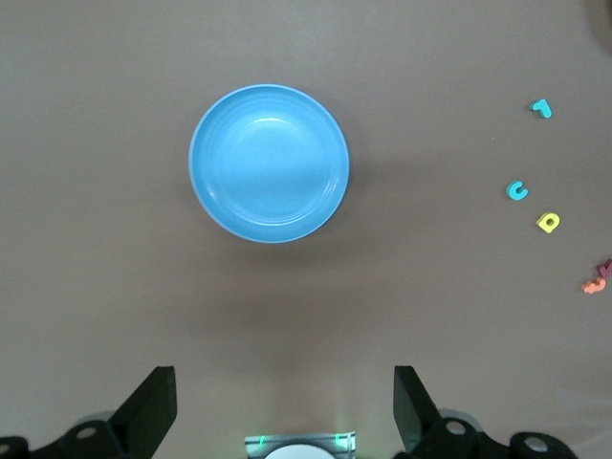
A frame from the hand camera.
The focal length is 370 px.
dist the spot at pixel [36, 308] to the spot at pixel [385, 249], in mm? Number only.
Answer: 526
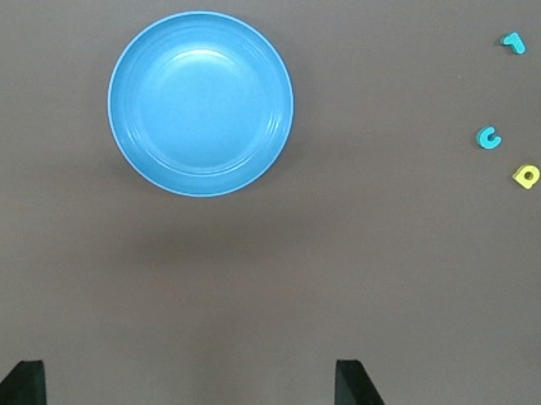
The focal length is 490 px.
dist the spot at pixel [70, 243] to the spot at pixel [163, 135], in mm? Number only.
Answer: 177
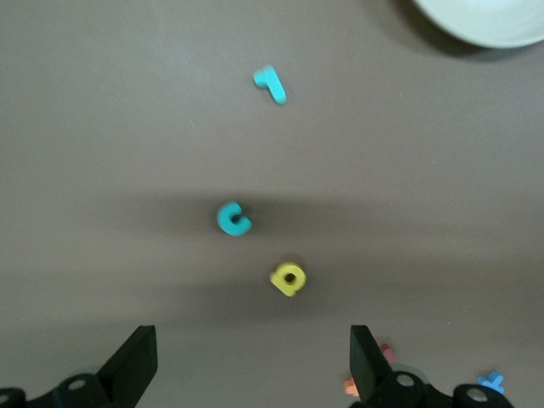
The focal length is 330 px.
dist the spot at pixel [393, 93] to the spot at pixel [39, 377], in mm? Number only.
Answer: 372
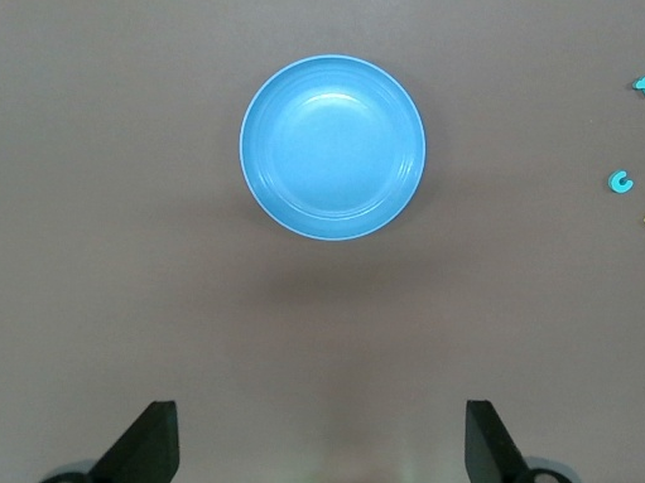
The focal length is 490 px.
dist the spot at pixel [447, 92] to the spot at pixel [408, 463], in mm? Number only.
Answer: 492
